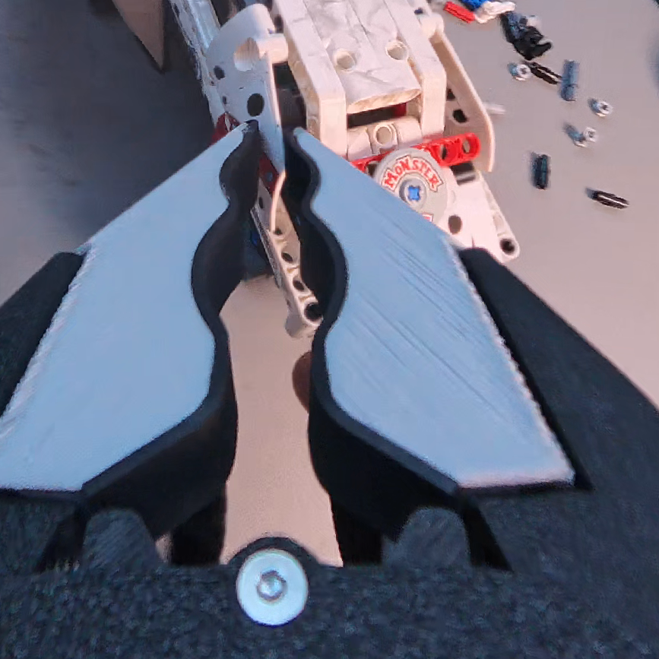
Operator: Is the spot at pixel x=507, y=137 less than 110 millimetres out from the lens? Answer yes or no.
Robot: no
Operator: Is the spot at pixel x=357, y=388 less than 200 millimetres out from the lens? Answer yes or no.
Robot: yes
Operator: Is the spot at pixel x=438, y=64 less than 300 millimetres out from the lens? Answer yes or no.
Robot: yes
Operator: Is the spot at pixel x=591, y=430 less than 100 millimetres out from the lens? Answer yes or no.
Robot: yes
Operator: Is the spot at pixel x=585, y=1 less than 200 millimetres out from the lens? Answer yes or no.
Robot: no
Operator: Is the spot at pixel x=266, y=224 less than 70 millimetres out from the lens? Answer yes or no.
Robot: no
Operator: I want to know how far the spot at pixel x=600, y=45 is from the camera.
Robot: The z-distance from the camera to the spot at pixel x=600, y=45 is 312 millimetres.
